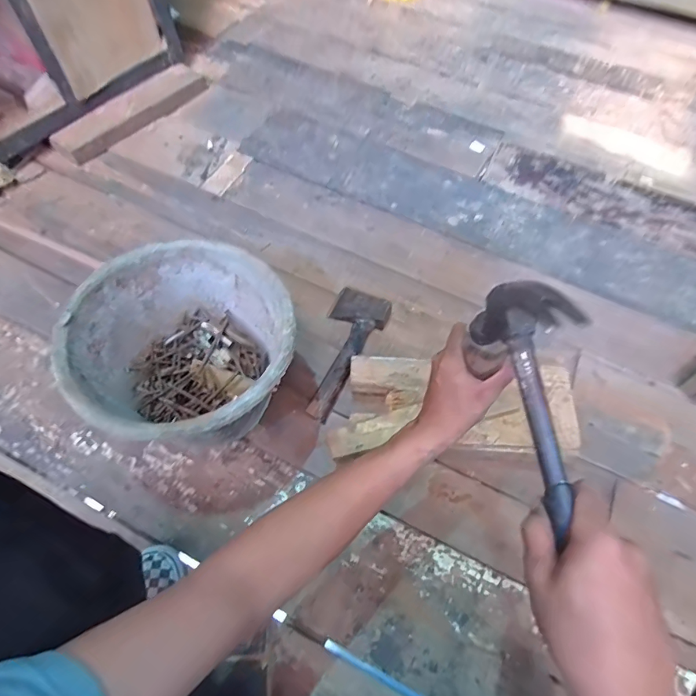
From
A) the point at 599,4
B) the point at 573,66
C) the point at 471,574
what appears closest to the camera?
the point at 471,574

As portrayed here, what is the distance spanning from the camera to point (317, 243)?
87.0 cm

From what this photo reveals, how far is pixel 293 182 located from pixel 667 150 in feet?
3.048

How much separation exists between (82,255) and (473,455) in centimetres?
85.0

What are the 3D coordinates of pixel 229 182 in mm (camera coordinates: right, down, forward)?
(-262, -366, 940)

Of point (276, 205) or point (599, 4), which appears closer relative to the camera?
point (276, 205)

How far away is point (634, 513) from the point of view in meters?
0.645

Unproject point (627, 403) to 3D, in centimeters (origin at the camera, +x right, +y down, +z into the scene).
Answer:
(48.1, 9.5, 73.1)

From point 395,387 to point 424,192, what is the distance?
1.687 feet

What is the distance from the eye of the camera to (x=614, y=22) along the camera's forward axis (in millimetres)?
1322

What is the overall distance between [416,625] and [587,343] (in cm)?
56.4

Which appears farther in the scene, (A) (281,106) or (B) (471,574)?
(A) (281,106)

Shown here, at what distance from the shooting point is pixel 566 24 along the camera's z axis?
1.329 metres

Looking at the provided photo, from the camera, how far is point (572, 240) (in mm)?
898

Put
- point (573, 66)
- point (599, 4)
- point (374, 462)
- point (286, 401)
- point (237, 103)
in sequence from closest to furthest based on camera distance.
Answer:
1. point (374, 462)
2. point (286, 401)
3. point (237, 103)
4. point (573, 66)
5. point (599, 4)

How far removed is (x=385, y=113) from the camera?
3.583 feet

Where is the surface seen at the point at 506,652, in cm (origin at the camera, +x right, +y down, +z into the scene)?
(20.6, 39.6, 55.1)

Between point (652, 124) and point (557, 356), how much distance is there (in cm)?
80.2

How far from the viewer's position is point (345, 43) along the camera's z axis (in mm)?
1195

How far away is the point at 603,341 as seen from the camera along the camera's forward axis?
0.790 metres

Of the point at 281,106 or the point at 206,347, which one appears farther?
the point at 281,106

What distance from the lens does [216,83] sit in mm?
1087

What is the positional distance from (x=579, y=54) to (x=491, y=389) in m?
1.330
